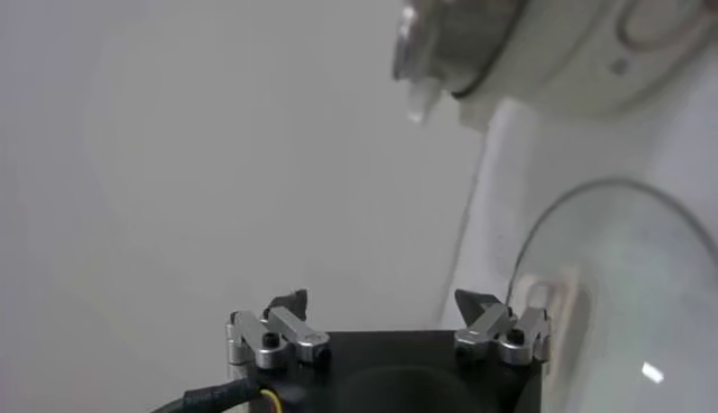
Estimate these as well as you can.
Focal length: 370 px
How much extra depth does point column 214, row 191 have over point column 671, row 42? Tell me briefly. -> I'd say 45.3 centimetres.
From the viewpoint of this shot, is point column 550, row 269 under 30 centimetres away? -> No.
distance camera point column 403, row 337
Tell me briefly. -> Roughly 17.6 centimetres from the viewpoint.
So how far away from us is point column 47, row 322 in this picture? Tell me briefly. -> About 76.0 centimetres.
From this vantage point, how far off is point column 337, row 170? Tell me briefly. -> About 72.3 centimetres.
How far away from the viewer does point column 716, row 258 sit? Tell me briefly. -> 24.4 centimetres from the camera.
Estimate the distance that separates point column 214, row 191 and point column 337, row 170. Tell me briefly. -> Looks like 24.4 centimetres.
